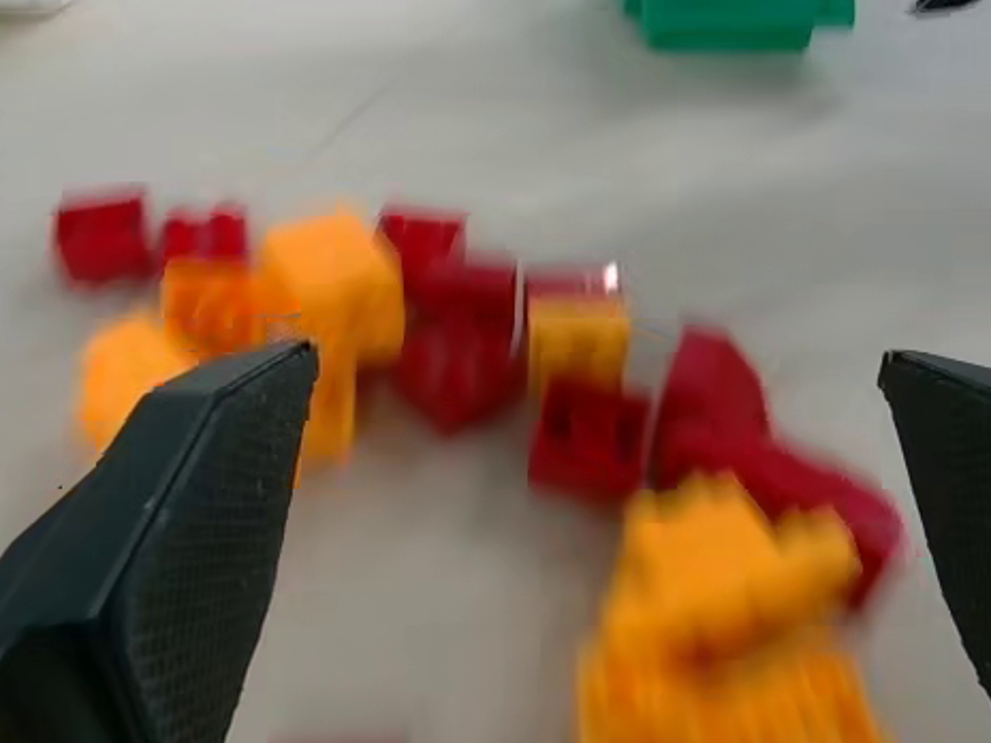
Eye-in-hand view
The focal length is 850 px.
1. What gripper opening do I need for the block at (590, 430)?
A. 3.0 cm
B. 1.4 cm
A. 3.0 cm
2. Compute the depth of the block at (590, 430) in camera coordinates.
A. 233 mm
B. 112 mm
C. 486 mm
A. 233 mm
